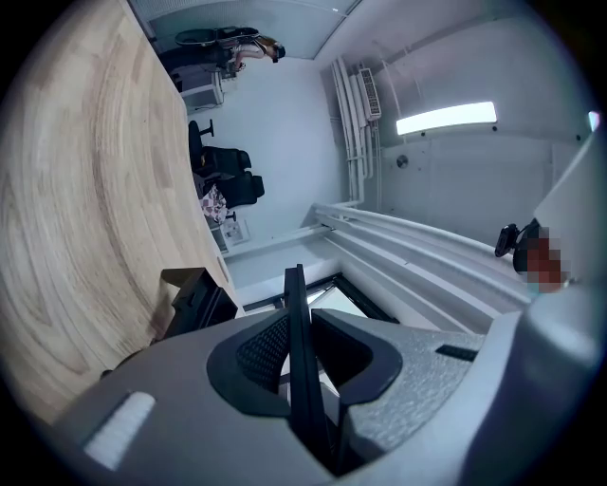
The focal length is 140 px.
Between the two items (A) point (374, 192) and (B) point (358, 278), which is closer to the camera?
(B) point (358, 278)

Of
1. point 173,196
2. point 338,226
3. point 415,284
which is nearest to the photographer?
point 173,196

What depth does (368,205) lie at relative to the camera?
266.2 cm

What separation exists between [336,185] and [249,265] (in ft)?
7.255

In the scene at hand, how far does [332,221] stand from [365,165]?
49.31 inches

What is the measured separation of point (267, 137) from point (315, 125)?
93.7 cm

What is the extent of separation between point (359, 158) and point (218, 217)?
2.433m

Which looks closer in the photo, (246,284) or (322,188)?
(246,284)

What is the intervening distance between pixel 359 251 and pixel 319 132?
2.271 meters

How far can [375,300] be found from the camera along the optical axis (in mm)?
1362

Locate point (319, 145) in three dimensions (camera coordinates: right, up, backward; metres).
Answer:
(0.305, 1.775, -2.400)

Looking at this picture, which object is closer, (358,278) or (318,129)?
(358,278)

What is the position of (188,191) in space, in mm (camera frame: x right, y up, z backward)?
(-357, 153, -365)

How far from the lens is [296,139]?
2.213 meters

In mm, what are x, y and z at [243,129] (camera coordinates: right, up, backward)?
(-947, 1764, -1855)

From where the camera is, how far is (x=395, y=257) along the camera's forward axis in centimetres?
130.0

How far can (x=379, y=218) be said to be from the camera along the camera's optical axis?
129.5 centimetres

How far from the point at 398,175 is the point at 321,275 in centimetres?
214.5

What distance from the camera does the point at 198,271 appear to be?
0.183m

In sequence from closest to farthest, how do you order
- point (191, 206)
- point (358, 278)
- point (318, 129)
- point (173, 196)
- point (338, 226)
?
1. point (173, 196)
2. point (191, 206)
3. point (358, 278)
4. point (338, 226)
5. point (318, 129)

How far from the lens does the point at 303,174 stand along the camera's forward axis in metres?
2.467

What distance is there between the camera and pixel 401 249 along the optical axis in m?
1.138

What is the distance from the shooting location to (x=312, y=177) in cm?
255.4
